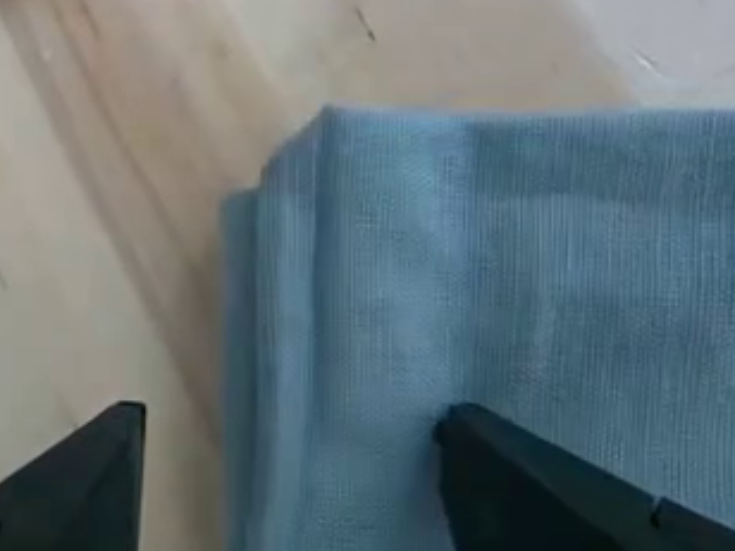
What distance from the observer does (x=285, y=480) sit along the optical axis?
0.10 m

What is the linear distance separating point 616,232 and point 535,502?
0.130 ft

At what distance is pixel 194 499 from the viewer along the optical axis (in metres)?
0.10

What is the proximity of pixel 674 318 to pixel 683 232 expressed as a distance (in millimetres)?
11

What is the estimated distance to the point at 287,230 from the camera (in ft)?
0.35

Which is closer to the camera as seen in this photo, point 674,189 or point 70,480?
point 70,480

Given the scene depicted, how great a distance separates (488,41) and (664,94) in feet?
0.08

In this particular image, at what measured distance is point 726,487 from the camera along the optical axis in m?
0.10

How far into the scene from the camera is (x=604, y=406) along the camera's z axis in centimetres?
10.6

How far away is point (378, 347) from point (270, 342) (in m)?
0.01

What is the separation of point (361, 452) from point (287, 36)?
0.195ft

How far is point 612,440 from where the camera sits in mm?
106

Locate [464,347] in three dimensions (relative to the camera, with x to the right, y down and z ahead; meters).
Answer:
(0.012, 0.010, 0.107)

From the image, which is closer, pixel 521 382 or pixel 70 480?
pixel 70 480

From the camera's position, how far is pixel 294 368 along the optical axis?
0.10m

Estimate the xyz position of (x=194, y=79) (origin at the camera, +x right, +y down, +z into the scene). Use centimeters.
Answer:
(-2.6, -2.9, 11.3)

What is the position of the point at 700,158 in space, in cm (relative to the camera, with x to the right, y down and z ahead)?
(4.1, -1.4, 10.6)

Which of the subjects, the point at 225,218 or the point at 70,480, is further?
the point at 225,218

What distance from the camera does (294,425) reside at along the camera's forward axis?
103mm

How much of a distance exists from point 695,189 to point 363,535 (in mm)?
61

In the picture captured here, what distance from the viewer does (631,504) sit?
0.08 metres
